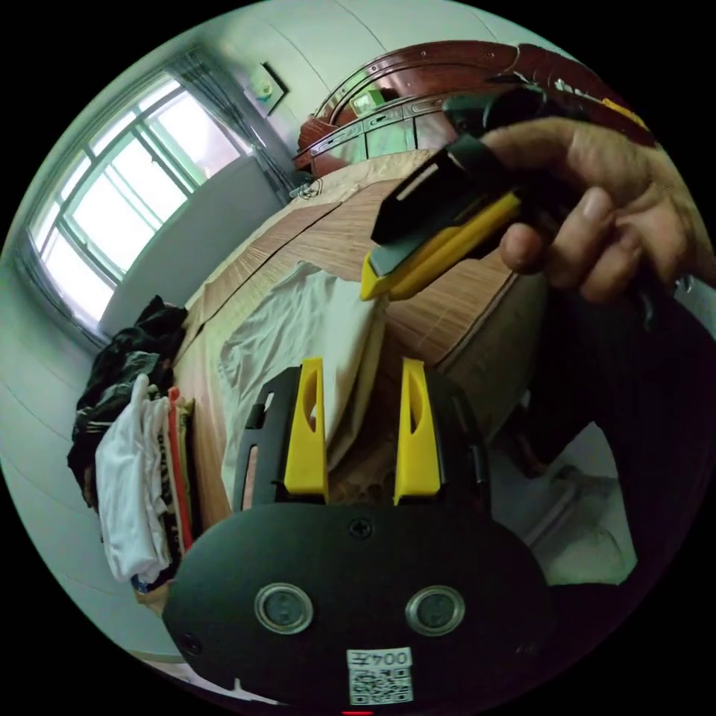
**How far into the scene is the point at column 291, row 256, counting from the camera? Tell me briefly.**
About 64.3 centimetres.

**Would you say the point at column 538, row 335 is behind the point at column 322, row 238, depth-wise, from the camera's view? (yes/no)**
no

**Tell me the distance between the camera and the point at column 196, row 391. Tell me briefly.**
That's 49.0 centimetres.

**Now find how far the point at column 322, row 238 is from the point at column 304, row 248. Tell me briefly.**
Approximately 7.1 centimetres.

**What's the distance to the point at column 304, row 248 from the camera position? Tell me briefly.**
Around 63.4 centimetres.

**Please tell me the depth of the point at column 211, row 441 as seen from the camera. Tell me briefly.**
Roughly 34.8 centimetres from the viewpoint.

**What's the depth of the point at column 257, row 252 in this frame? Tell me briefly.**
I'd estimate 93.3 centimetres.

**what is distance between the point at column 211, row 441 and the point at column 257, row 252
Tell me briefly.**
Roughly 97.6 centimetres.

